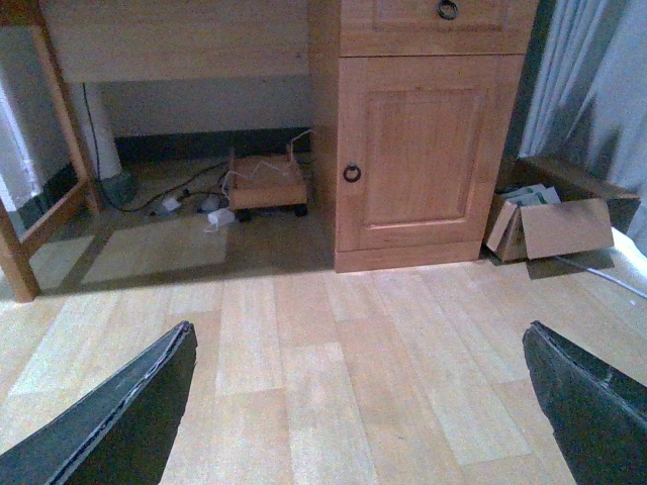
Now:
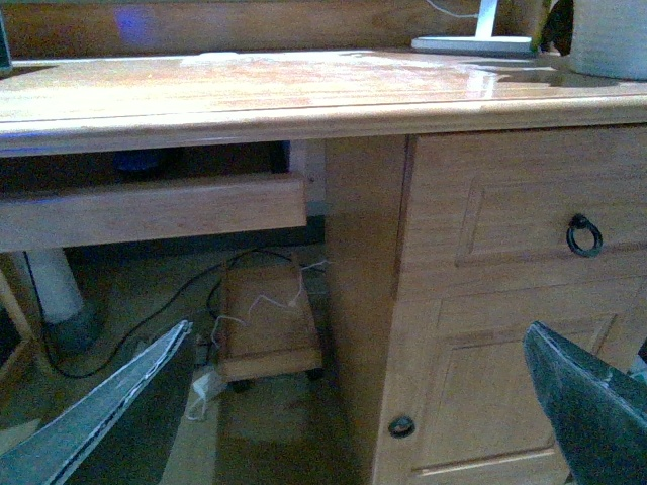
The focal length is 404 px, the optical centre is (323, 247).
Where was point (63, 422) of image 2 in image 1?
on the gripper
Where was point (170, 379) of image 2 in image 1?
on the gripper
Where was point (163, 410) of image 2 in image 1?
on the gripper
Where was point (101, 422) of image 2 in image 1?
on the gripper
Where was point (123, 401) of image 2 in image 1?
on the gripper
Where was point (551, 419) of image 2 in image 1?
on the gripper
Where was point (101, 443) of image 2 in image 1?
on the gripper
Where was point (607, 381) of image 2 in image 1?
on the gripper
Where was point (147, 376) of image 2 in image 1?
on the gripper
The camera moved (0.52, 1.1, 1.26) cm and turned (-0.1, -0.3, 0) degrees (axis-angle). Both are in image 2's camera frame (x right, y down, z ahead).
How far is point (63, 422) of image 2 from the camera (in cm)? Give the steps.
Same point in image 1: it moves with the camera, so can't triangulate
Estimated depth ≈ 6.6 cm
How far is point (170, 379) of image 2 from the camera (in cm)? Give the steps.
Same point in image 1: it moves with the camera, so can't triangulate
Estimated depth ≈ 8.5 cm
